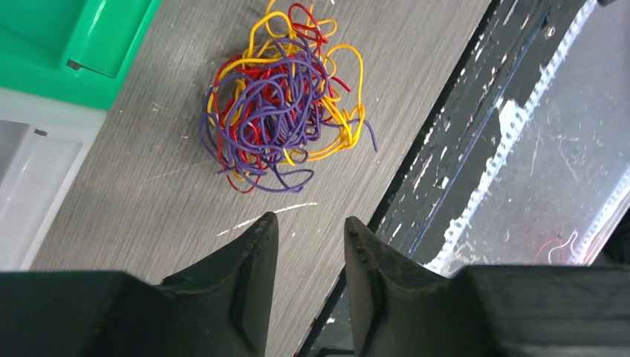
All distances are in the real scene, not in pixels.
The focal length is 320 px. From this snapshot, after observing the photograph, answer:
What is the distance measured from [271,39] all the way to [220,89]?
44 millimetres

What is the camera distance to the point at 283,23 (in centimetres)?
19.8

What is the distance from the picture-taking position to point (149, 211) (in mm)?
201

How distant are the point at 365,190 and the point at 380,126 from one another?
5.6 centimetres

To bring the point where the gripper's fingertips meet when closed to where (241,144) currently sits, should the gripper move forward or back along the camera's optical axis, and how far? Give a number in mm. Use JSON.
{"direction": "forward", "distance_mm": 22}

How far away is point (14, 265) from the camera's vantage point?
145mm

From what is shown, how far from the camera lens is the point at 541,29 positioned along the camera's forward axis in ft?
1.01

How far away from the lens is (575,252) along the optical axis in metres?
0.55

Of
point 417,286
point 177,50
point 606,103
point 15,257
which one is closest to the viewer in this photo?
point 417,286

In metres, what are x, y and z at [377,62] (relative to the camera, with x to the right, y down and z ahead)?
(0.046, -0.088, 0.239)

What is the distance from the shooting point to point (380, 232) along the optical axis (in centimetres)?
30.7

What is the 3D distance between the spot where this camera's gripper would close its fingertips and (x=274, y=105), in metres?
0.07

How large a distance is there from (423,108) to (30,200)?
26.8 centimetres

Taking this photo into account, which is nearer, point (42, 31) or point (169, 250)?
point (42, 31)

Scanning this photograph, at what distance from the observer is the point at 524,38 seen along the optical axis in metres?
0.30

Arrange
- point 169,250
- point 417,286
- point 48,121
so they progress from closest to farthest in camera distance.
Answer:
point 417,286 < point 48,121 < point 169,250

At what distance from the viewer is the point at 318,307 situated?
305 millimetres

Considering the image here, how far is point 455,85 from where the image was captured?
0.28 meters

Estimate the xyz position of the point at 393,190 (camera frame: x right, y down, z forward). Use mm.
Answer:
(73, 9, 300)

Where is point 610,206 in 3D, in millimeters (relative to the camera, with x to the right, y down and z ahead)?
(516, 45, 554)

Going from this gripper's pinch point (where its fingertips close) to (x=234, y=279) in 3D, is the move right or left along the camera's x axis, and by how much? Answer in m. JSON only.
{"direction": "left", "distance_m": 0.017}

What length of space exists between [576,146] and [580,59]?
123mm

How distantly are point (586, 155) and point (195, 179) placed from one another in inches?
20.37

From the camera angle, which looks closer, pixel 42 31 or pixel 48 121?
pixel 48 121

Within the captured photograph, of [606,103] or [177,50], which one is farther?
[606,103]

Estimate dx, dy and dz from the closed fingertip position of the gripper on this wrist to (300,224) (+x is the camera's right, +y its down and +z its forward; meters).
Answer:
(-0.009, 0.018, 0.110)

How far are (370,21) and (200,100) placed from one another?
12.9cm
